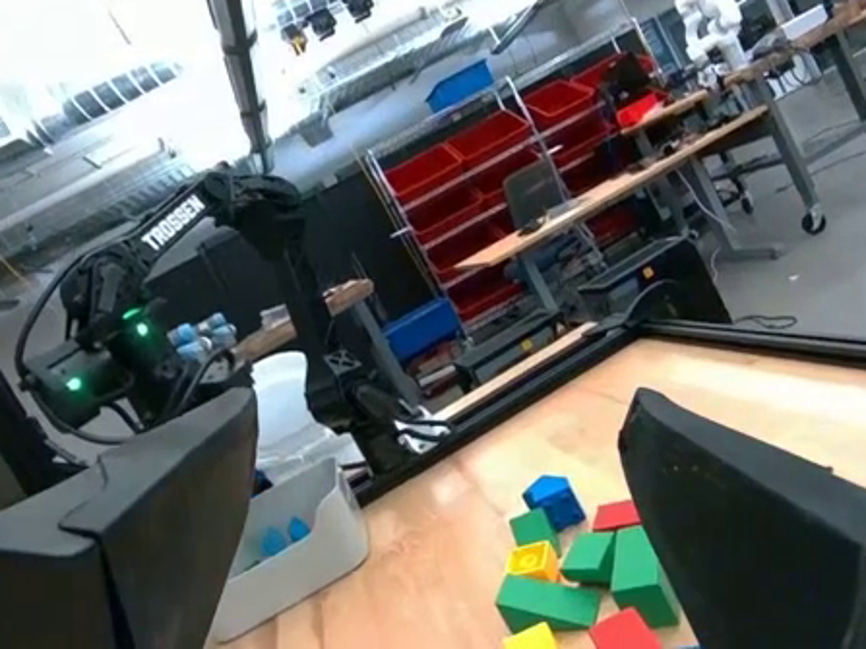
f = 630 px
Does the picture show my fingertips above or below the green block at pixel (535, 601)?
In the picture, the fingertips are above the green block at pixel (535, 601).
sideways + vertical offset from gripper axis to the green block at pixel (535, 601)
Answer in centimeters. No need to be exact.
In the end effector's frame, pointing the fingers straight at the green block at pixel (535, 601) calls for a shift of 9 centimeters right and 28 centimeters down.
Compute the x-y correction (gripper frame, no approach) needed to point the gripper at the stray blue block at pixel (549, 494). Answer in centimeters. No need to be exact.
To line the gripper up with the stray blue block at pixel (549, 494) in its own frame, it should move 12 centimeters right and 27 centimeters down.
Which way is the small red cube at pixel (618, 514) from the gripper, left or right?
Confirmed: right.
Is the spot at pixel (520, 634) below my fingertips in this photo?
Yes.
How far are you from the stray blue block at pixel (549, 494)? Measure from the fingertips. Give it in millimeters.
The stray blue block at pixel (549, 494) is 435 millimeters away.
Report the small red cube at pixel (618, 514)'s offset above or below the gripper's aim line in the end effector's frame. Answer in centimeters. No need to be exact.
The gripper's vertical error to the small red cube at pixel (618, 514), expressed in its own frame, is 25 centimeters down.
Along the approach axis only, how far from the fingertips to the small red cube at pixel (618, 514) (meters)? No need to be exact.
Roughly 0.28 meters.
